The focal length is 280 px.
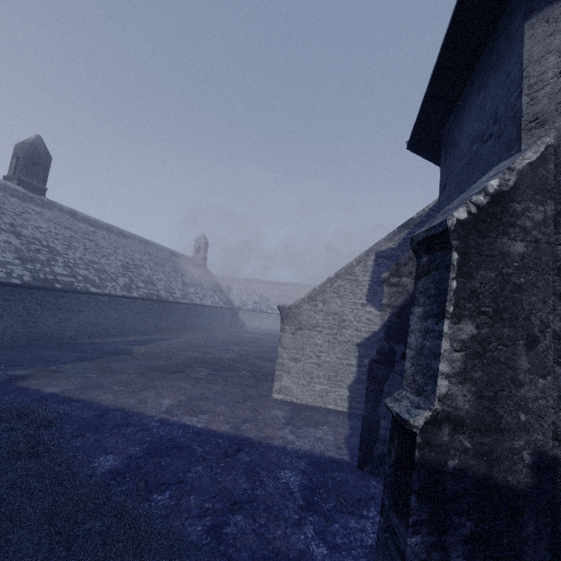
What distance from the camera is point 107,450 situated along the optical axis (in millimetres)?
5418

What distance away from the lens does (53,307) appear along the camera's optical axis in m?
14.8

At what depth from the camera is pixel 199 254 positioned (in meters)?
40.9

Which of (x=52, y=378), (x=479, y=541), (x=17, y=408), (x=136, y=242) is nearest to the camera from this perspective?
(x=479, y=541)

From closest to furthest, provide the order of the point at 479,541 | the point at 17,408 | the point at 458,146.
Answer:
the point at 479,541
the point at 458,146
the point at 17,408

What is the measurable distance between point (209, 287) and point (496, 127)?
3462cm

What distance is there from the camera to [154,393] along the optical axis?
353 inches

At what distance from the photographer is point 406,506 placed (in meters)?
2.44

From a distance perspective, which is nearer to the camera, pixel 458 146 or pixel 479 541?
pixel 479 541

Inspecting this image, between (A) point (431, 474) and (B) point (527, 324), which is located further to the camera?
(B) point (527, 324)

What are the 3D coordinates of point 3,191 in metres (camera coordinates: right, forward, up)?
(-16.94, 17.12, 5.43)

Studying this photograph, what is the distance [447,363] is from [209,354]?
1608 cm

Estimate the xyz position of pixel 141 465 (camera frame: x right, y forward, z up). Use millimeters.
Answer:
(-2500, 5047, -3336)

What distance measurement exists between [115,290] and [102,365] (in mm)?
8731

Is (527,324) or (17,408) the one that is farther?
(17,408)

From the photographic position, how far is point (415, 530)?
2355 mm

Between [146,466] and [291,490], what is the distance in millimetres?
2616

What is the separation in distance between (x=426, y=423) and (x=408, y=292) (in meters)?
3.74

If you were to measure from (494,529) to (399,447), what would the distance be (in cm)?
91

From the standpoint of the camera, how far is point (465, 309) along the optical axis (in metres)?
2.58

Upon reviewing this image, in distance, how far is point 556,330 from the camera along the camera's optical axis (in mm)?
2619

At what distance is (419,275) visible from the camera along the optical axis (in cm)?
313

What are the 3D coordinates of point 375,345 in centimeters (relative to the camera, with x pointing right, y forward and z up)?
(326, 960, -224)
